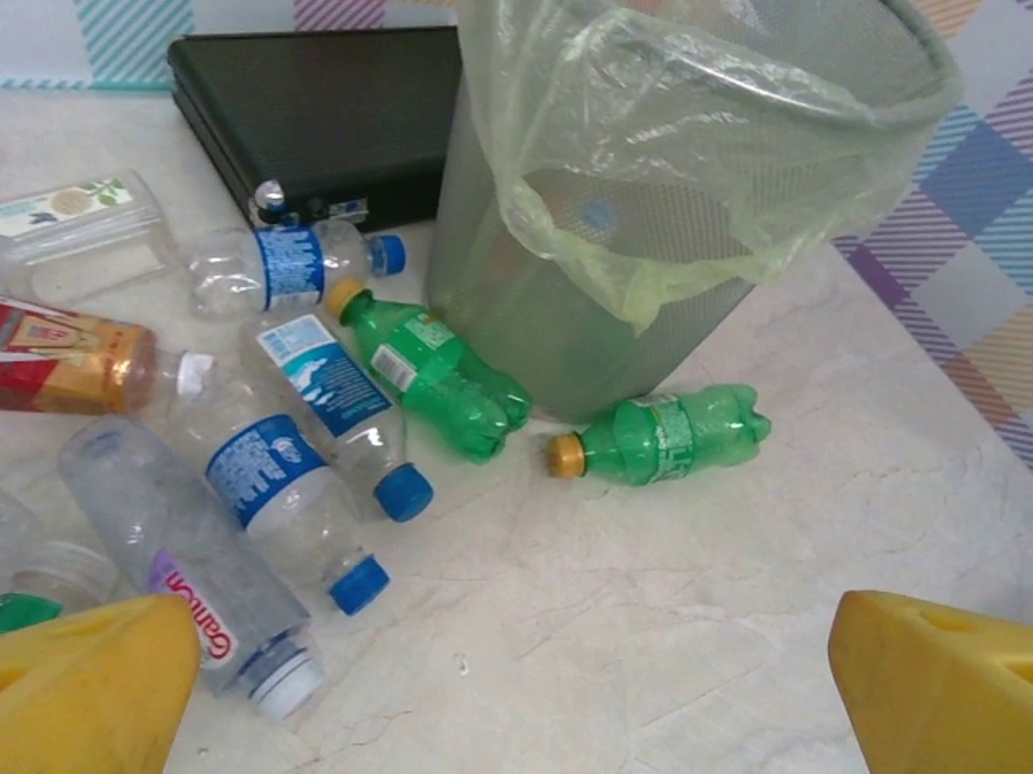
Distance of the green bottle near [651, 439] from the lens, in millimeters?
427 mm

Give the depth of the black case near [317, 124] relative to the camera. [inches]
19.4 in

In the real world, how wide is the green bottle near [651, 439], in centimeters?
5.7 cm

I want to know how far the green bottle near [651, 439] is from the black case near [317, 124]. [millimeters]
351 mm

